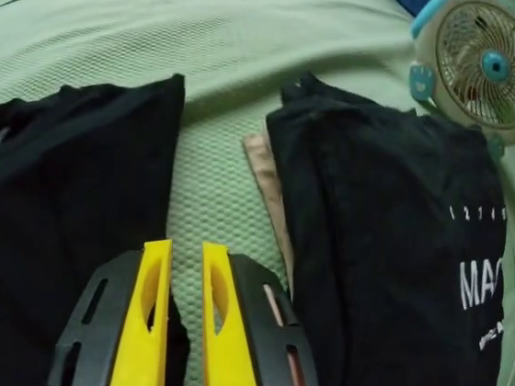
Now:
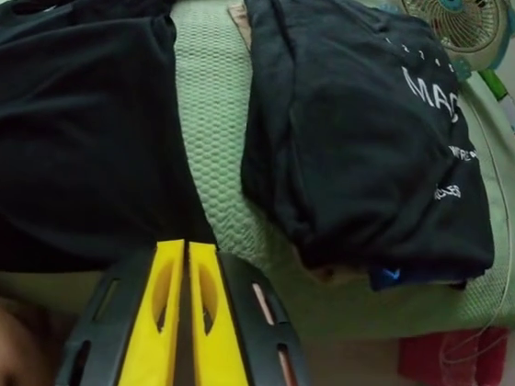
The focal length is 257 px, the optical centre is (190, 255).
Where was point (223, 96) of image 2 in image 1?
hidden
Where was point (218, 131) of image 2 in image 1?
out of view
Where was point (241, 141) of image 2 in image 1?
out of view
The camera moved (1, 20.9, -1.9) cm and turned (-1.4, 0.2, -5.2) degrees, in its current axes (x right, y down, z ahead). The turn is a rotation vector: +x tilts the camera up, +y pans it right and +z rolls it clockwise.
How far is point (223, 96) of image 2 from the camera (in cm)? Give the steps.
Same point in image 1: hidden, so can't triangulate
Depth: about 20.2 cm
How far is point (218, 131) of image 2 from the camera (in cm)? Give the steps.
Same point in image 1: out of view, so can't triangulate
Depth: about 19.1 cm
